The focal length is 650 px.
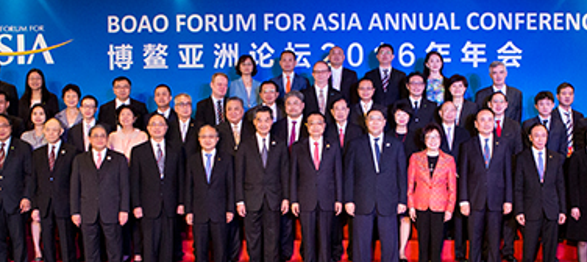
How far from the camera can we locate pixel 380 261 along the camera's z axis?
5607 millimetres

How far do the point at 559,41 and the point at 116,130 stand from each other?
4.86 metres

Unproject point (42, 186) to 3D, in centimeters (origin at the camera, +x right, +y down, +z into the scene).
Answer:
(-211, 47, 560)

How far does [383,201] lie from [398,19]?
2.72 metres

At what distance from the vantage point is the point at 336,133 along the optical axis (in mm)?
5707

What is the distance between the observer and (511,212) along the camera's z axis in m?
5.42

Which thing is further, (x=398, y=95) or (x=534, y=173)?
(x=398, y=95)

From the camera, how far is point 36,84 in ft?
21.9

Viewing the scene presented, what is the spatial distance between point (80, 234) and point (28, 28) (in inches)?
115

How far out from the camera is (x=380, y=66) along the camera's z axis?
21.6ft

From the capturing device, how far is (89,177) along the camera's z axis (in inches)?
215

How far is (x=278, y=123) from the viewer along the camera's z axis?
226 inches

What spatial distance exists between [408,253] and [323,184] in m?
1.09

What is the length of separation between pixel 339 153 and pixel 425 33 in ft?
8.23

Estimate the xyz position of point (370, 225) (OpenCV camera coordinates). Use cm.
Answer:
(65, 78, 535)

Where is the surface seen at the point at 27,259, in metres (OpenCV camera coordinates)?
(-2.31, 1.12, 5.77)

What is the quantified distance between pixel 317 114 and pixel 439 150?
107cm

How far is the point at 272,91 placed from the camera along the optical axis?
580 centimetres

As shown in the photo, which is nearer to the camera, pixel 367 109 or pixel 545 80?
pixel 367 109

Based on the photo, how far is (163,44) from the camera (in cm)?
740
